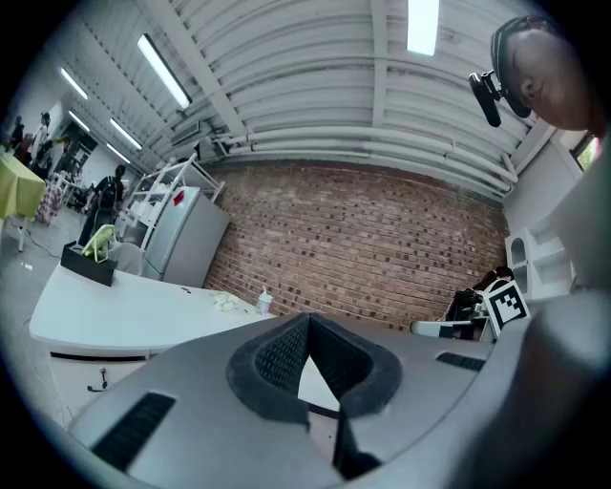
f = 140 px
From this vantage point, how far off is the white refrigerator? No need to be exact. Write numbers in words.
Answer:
One thousand one hundred nine millimetres.
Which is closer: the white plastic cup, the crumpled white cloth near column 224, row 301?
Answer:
The crumpled white cloth.
